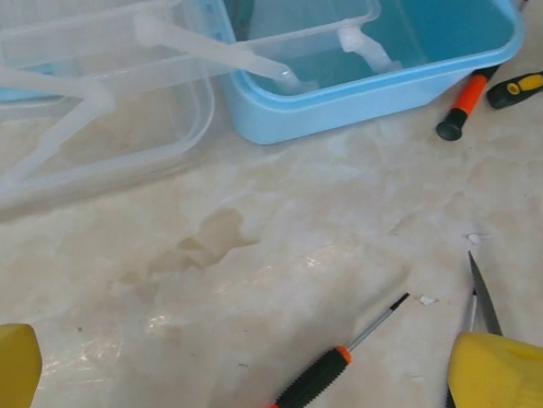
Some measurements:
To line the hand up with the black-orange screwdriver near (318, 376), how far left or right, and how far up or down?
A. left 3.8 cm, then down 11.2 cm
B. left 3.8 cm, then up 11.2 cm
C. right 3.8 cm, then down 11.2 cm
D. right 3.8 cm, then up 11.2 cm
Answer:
C. right 3.8 cm, then down 11.2 cm
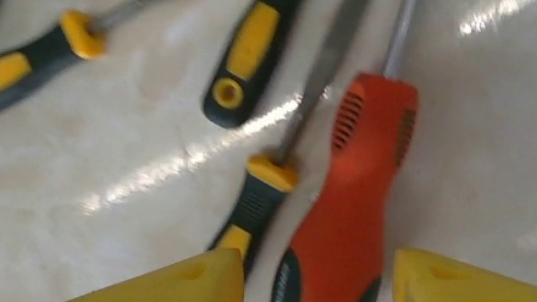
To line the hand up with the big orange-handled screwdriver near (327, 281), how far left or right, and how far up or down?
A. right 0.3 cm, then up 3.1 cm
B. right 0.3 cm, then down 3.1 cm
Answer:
B. right 0.3 cm, then down 3.1 cm
